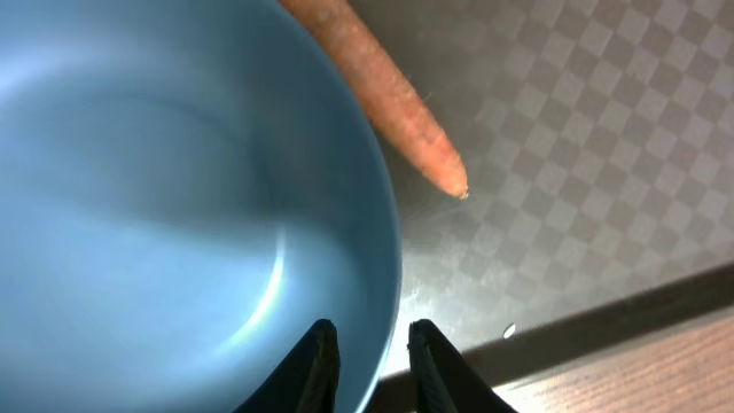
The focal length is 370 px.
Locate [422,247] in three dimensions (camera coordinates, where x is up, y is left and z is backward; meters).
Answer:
(-0.018, -0.023, -0.164)

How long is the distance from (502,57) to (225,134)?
0.12 meters

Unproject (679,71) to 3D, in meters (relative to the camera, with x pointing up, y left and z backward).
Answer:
(0.060, -0.137, -0.162)

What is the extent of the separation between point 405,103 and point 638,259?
0.13 meters

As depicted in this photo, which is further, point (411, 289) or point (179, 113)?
point (411, 289)

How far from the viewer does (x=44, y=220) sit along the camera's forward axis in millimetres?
145

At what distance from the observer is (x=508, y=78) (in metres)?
0.16

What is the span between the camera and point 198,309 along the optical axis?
0.508 ft

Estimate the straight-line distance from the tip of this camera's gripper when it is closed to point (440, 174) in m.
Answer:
0.08

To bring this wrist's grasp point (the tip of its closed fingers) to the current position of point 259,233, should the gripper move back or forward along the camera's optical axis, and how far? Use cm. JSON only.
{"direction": "forward", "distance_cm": 5.8}

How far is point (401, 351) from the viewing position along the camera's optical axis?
169 mm

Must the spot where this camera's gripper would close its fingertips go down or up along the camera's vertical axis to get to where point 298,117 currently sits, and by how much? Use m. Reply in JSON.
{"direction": "up", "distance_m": 0.066}

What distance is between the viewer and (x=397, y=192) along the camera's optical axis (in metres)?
0.16

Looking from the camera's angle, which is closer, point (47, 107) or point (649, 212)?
point (47, 107)

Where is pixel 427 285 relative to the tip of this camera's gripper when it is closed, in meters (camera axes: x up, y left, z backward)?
(-0.001, -0.027, -0.071)

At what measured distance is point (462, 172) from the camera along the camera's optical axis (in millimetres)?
150

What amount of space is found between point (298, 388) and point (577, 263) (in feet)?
0.50

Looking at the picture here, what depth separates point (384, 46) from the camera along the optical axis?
15.5 centimetres

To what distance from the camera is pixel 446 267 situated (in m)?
0.17

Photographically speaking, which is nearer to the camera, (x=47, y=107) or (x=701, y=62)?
(x=47, y=107)

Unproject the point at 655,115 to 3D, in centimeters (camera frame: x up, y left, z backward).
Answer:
(4.1, -12.7, -16.4)

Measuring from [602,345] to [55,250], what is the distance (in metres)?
0.24

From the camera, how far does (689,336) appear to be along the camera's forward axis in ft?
0.58

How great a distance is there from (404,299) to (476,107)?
0.295ft

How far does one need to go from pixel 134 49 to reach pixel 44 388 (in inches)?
5.45
